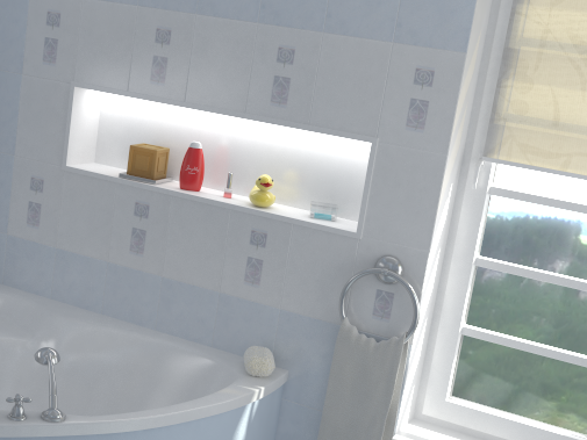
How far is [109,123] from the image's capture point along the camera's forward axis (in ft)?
13.8

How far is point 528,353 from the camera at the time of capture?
3625mm

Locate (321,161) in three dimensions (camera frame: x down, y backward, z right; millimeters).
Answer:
(-215, -3841, 102)

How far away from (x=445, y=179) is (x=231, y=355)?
104cm

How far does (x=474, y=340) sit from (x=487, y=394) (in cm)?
20

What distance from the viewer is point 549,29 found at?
345 cm

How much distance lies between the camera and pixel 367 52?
3.52m

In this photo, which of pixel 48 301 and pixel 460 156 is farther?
pixel 48 301

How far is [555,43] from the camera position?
345 centimetres

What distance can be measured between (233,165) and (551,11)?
1.29 meters

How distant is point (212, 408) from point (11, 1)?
6.19 ft

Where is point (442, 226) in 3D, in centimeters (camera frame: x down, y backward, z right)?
(2, -359, 51)

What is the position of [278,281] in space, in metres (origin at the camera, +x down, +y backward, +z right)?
(0.22, -3.75, -0.06)

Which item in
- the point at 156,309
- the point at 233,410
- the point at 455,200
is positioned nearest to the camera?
the point at 233,410

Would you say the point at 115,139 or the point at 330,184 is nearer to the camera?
the point at 330,184

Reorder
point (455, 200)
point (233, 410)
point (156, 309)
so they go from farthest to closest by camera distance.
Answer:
point (156, 309) → point (455, 200) → point (233, 410)

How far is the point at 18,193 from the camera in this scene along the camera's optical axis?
418 centimetres

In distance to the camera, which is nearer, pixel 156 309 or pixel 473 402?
pixel 473 402

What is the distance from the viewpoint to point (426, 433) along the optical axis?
3.69 meters

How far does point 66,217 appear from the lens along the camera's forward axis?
410 centimetres

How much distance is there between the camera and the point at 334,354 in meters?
3.62

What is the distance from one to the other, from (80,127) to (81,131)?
0.07 feet

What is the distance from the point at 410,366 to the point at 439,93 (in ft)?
3.11
